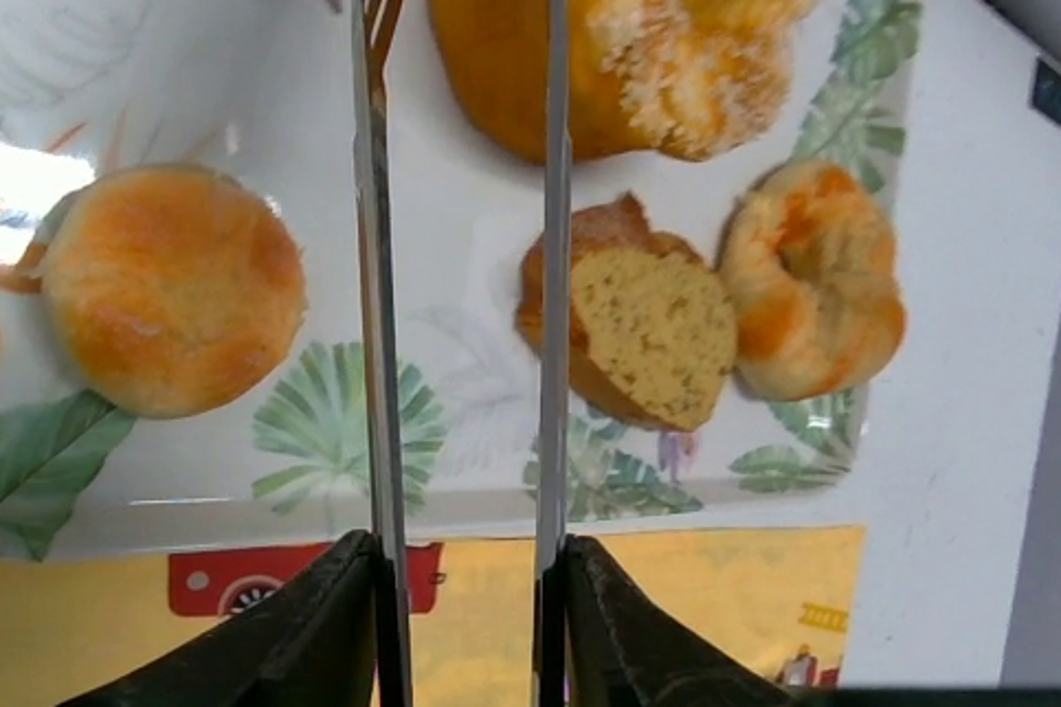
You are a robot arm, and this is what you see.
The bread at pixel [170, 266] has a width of 6.4cm.
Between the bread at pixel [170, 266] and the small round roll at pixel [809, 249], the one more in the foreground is the bread.
